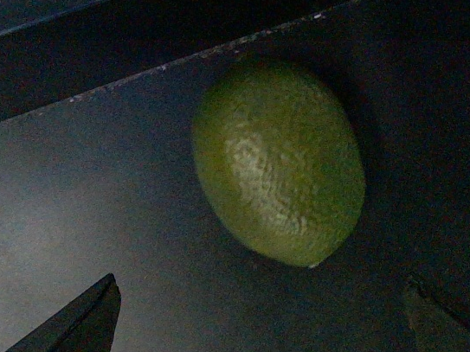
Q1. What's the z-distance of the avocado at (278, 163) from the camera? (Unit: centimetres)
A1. 11cm.

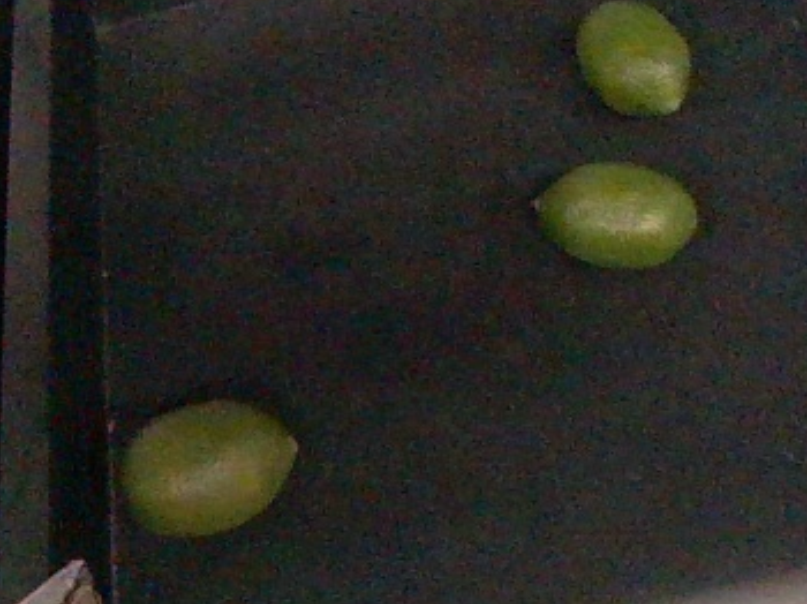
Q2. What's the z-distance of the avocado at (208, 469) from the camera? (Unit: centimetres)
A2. 43cm.

